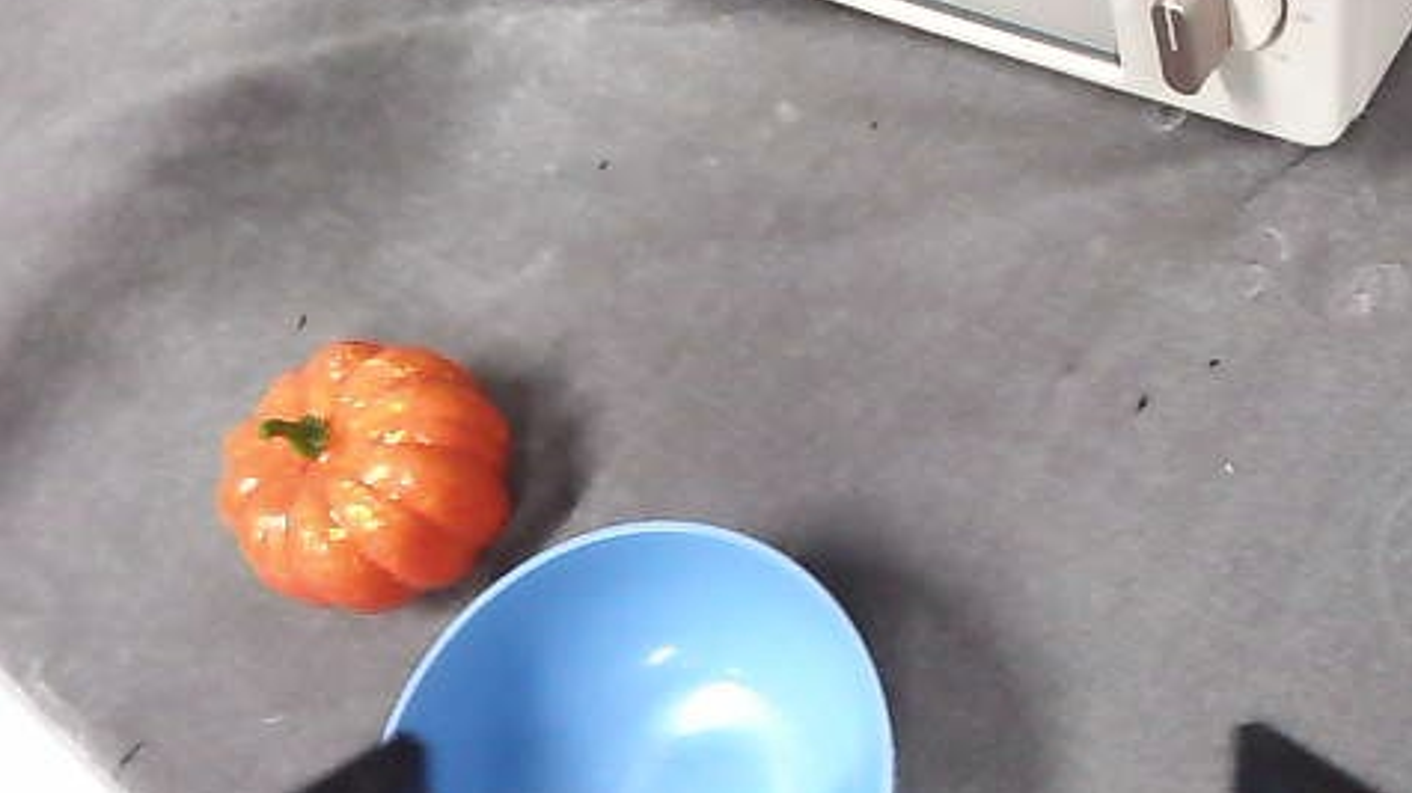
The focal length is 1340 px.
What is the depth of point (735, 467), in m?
0.406
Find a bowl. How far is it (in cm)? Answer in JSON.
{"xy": [649, 720], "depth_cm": 36.7}
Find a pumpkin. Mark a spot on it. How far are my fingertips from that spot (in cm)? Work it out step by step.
Where the fingertips would meet: at (840, 771), depth ≈ 12.3 cm
Pumpkin: at (367, 467), depth ≈ 38.5 cm
Ahead = object depth - fingertip depth = 38.5 - 12.3 = 26.2 cm
Right of the fingertips ≈ -13.3 cm
Down from the fingertips ≈ -2.5 cm
Straight-line distance = √(ahead² + right² + down²) = √(26.2² + (-13.3)² + (-2.5)²) = 29.5 cm
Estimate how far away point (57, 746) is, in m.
0.439
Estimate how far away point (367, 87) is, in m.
0.532
